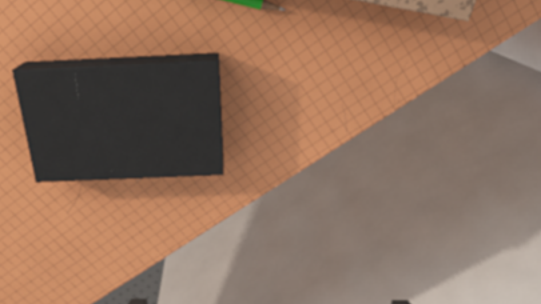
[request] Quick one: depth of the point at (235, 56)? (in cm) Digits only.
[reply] 32.8
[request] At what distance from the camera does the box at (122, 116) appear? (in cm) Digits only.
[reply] 31.1
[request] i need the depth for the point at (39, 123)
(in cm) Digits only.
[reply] 30.8
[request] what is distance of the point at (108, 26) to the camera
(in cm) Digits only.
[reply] 31.3
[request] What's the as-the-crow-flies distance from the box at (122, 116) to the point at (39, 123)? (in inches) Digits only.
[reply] 2.0
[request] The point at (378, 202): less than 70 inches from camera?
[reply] yes
